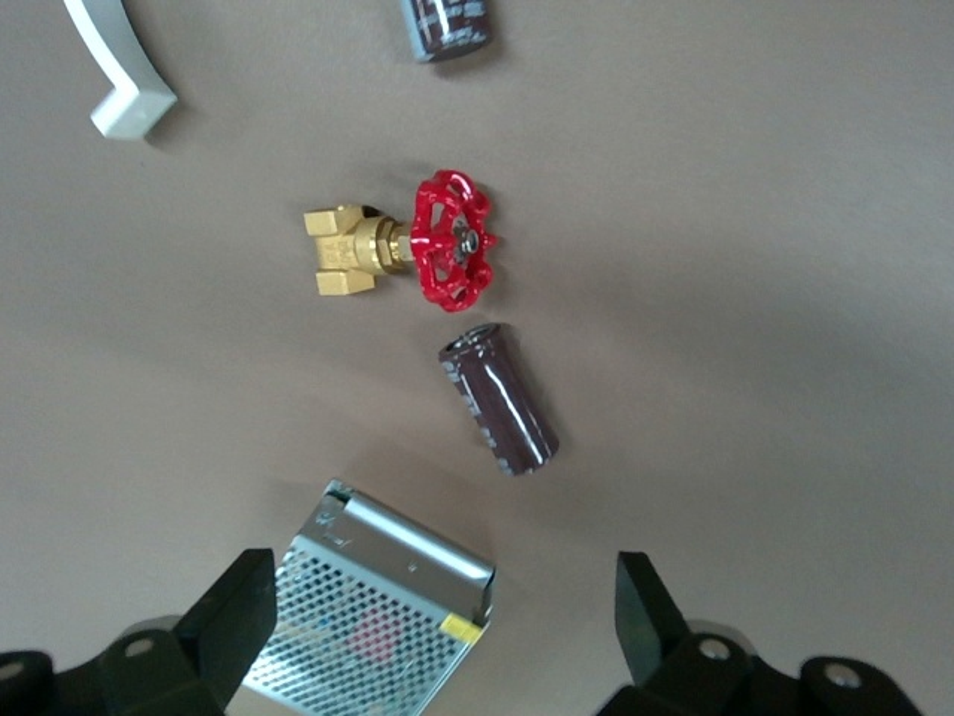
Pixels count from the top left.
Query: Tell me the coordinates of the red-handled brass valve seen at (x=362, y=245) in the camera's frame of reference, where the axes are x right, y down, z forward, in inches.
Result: (-1.8, -1.8, 8.9)
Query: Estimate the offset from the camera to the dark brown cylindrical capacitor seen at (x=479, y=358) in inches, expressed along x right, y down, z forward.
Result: (0.0, -0.1, 9.5)
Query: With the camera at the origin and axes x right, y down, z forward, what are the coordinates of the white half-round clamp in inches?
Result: (-5.1, -4.0, 8.6)
